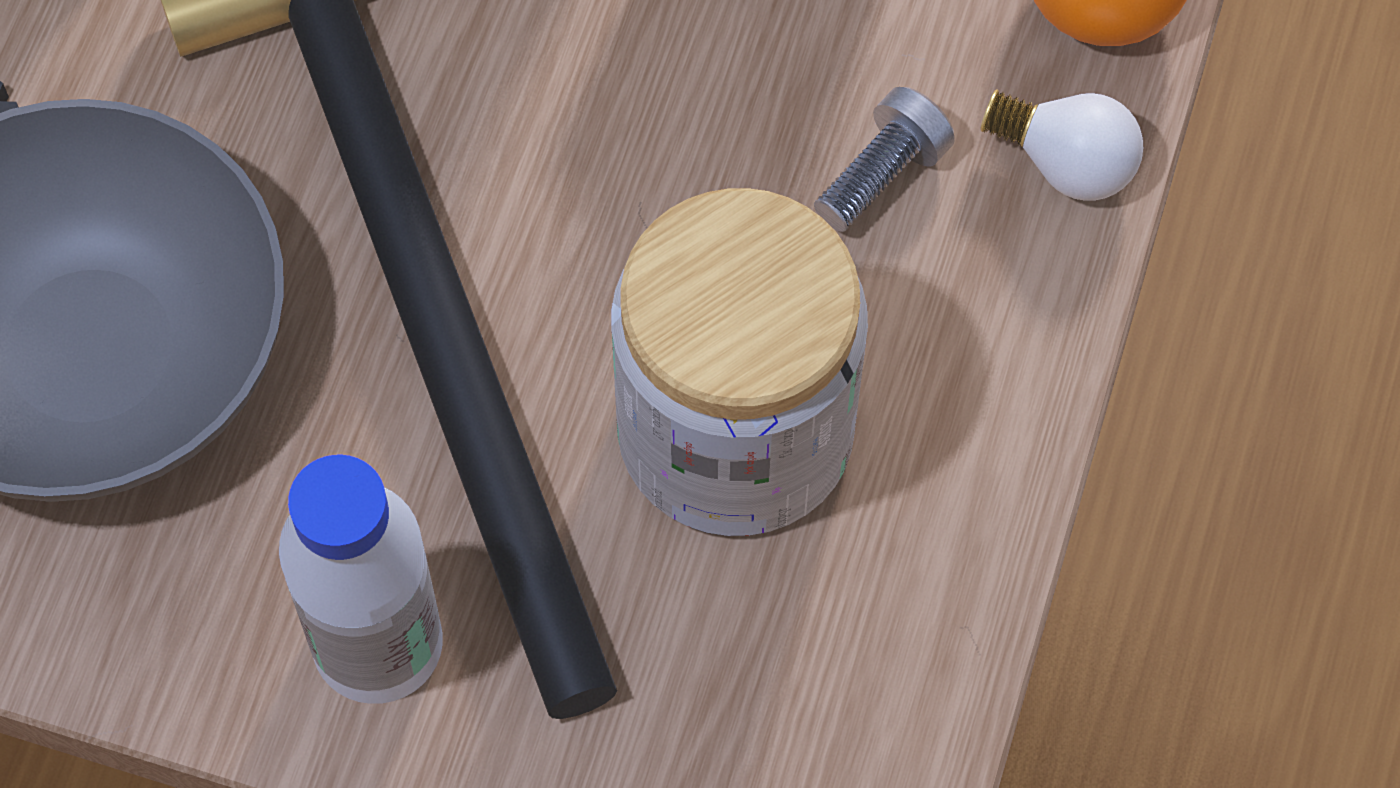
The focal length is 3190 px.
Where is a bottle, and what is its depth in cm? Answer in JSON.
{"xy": [360, 581], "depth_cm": 100.0}
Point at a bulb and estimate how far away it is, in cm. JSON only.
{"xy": [1072, 141], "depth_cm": 114.4}
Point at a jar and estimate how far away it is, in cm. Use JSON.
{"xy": [738, 361], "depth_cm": 102.1}
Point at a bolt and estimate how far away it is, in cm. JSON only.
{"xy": [887, 154], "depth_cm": 115.8}
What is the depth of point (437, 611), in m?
1.085
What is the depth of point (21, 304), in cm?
115.3
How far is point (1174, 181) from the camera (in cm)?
217.3
